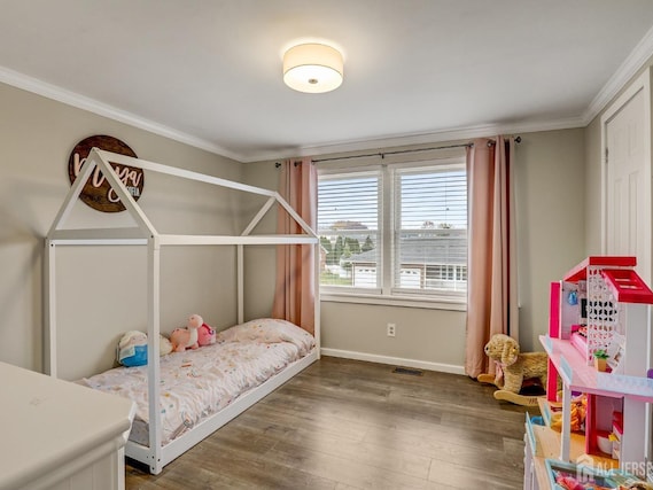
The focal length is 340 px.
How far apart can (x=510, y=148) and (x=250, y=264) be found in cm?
303

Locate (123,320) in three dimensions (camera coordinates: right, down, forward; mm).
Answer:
(-1694, 633, 2870)

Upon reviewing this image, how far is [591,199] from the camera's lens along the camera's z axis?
272 cm

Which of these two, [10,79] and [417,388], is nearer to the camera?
[10,79]

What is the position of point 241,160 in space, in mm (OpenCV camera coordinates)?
(-1039, -1039, 4197)

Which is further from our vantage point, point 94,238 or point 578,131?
point 578,131

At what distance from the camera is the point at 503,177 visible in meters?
3.00

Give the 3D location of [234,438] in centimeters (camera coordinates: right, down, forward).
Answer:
(-60, 127, 224)

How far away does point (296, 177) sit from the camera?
3870 mm

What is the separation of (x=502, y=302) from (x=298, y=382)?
6.38 feet

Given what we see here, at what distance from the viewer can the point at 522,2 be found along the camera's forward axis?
151 centimetres

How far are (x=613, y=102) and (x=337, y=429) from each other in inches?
114

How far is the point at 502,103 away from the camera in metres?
2.61

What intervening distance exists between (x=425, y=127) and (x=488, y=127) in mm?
557

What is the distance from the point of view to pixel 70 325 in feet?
8.22

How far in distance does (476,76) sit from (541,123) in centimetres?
118

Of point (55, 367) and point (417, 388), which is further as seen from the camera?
point (417, 388)

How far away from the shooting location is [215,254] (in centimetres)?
384

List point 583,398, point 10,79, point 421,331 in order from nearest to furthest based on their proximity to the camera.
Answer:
point 583,398 < point 10,79 < point 421,331

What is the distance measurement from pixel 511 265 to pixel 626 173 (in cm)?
110

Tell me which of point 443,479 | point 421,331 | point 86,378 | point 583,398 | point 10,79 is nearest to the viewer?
point 583,398

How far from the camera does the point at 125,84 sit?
7.60 ft

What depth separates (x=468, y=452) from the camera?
207 centimetres
